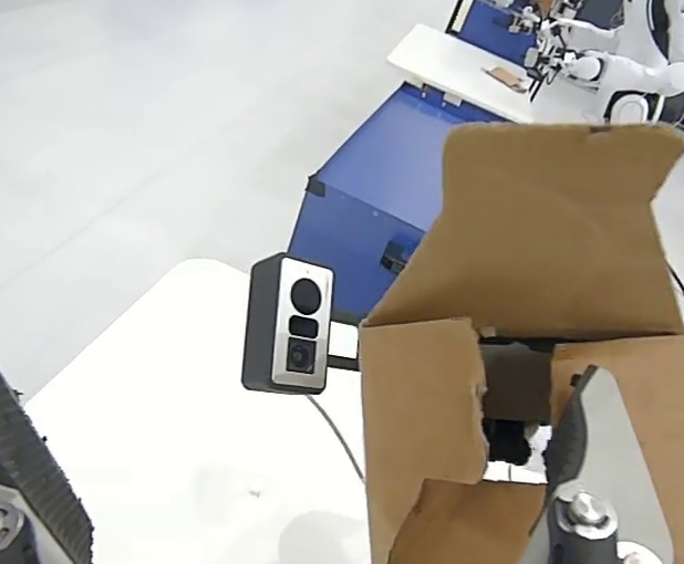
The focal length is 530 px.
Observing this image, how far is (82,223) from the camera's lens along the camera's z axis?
69.96 inches

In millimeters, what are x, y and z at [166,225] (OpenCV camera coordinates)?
(-629, -203, 1920)

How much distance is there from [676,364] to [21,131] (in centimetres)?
245.3

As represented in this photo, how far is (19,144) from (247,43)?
6.800ft

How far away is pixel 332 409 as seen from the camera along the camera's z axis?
60.1cm

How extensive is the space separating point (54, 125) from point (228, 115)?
33.50 inches

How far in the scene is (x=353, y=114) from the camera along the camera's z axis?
3349 millimetres

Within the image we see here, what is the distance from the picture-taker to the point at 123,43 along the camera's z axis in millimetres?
3066

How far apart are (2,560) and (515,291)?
106 millimetres

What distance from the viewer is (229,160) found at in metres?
2.43

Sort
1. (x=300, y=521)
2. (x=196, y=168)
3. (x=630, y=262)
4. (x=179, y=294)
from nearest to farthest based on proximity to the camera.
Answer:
(x=630, y=262) < (x=300, y=521) < (x=179, y=294) < (x=196, y=168)

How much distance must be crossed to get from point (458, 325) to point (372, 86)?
3.94 m

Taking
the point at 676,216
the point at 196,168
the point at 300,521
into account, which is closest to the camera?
the point at 300,521

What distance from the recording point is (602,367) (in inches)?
4.68

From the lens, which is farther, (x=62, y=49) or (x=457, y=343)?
(x=62, y=49)

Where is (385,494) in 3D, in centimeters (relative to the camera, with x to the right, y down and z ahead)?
(1.1, 5.4, 13.0)

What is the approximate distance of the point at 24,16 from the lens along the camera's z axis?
2.96 m

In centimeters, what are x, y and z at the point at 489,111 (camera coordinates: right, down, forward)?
(52.7, -60.6, 199.5)

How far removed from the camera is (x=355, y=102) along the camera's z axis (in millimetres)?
3507

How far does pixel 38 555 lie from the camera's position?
72 millimetres

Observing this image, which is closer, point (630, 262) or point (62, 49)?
point (630, 262)

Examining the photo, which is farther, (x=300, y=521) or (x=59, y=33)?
(x=59, y=33)

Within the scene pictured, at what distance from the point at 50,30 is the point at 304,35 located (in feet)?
6.23
